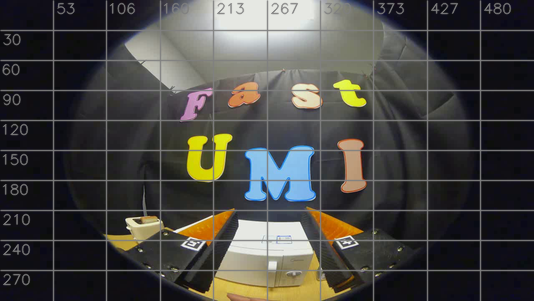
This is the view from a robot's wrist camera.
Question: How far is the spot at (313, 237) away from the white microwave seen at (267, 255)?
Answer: 9.8 in

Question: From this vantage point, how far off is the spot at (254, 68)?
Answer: 67.6 in

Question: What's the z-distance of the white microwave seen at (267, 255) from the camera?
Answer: 9.6 in

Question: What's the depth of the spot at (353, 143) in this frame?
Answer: 22.8 in

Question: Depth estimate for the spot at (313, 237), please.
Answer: 3.8 in

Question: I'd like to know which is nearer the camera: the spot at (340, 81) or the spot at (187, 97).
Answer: the spot at (340, 81)

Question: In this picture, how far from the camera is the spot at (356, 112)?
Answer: 24.4 in

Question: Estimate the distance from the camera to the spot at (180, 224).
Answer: 24.6 in

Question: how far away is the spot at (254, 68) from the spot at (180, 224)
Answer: 93.1 in

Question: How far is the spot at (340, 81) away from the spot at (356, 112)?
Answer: 12.4 in

